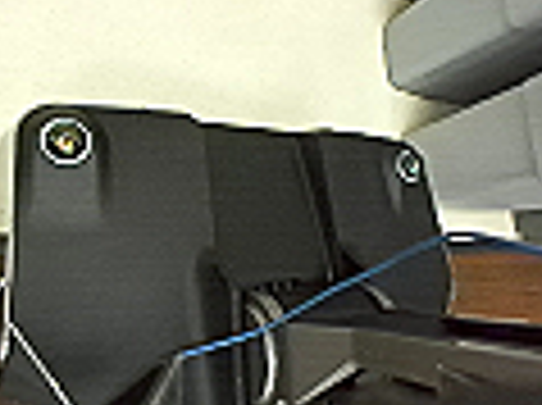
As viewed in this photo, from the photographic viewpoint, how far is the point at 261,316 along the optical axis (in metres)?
0.430

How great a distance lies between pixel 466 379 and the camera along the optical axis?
0.253 meters

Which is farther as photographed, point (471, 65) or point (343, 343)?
point (471, 65)

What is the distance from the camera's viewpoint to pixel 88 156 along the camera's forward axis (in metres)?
0.462

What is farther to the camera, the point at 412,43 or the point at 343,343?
the point at 412,43

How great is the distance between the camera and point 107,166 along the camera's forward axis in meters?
0.472

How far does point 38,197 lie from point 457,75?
94.3cm

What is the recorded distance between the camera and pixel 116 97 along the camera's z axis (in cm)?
77.7

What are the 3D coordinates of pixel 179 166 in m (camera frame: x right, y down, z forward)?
(-0.116, -0.046, 0.516)

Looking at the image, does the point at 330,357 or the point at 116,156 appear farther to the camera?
the point at 116,156

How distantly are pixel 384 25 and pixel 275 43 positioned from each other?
0.334 meters

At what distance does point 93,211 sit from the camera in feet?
1.484

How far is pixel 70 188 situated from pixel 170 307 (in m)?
0.173

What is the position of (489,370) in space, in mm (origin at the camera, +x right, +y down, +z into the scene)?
(135, 105, 269)

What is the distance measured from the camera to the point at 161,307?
454 millimetres

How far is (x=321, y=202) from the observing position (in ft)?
2.084

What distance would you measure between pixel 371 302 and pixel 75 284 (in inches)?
13.08

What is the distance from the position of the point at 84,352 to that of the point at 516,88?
0.942 metres

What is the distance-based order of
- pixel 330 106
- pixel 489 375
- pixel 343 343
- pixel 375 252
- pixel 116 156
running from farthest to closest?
pixel 330 106, pixel 375 252, pixel 116 156, pixel 343 343, pixel 489 375

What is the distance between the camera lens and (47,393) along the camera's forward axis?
38.9 cm

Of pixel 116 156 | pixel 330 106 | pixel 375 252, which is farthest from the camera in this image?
pixel 330 106

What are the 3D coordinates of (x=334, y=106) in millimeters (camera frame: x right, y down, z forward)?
(157, -240, 1047)

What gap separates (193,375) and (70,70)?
0.600 meters
